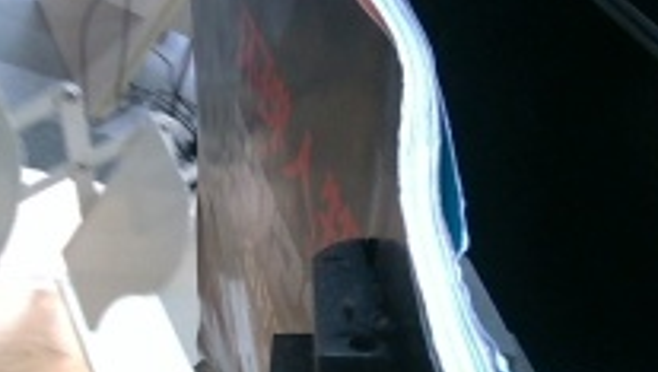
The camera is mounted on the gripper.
With the point at [650, 249] set to zero depth, the point at [475, 52] sits at 0.34 m.
The distance from the camera to the point at [487, 96] comes out to 1.58 m.
From where the picture was taken, the point at [564, 81] is about 1.46 m away.
The range from the camera to the point at [618, 39] is 1.37 m.
